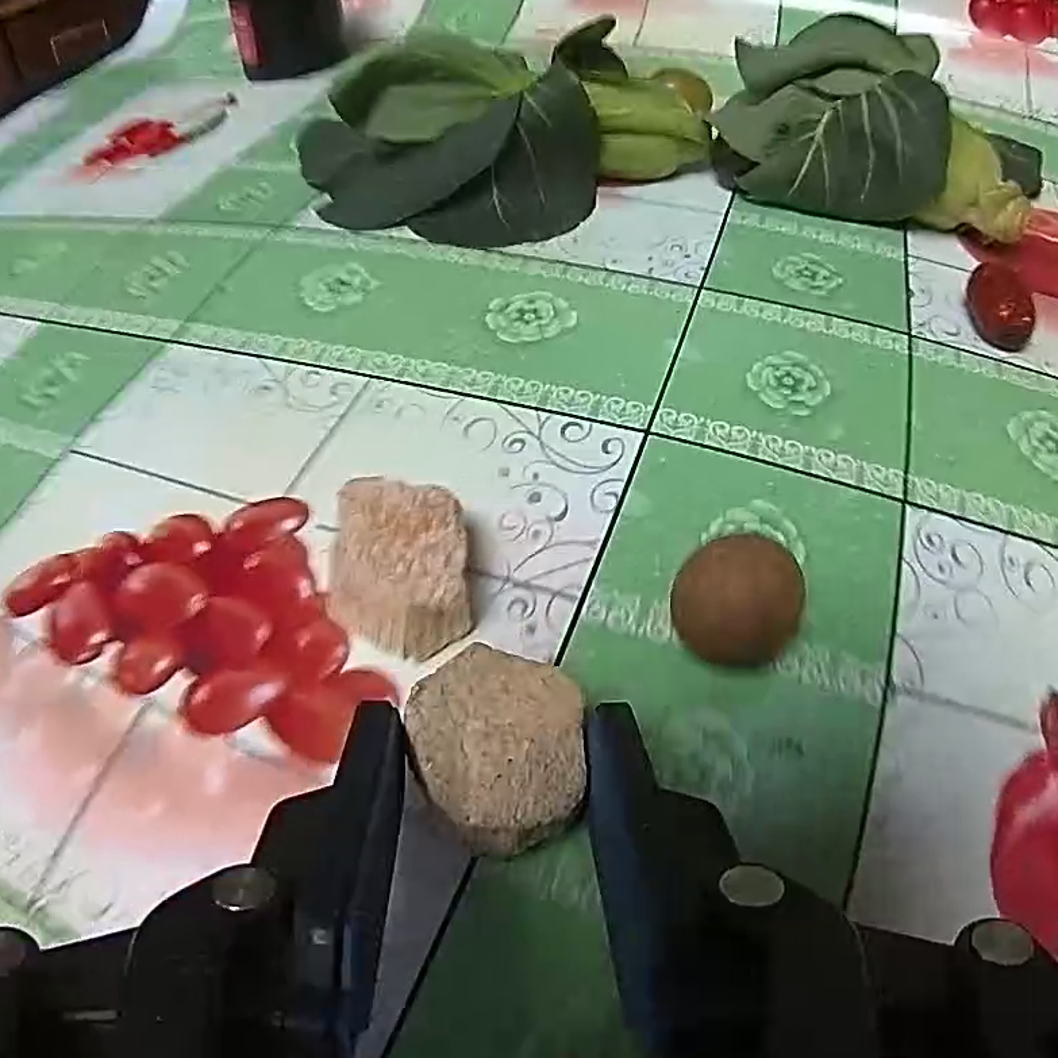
**Question:** To tow the brown round fruit at x=737, y=593 toward the nearer side edge of the picture, do you pull it right?
**Answer:** yes

**Question:** Suppose the brown round fruit at x=737, y=593 and the pale rough chunk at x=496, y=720 swapped spots. In the image, which side of the pale rough chunk would the brown round fruit at x=737, y=593 then be on: right or left?
**Answer:** left

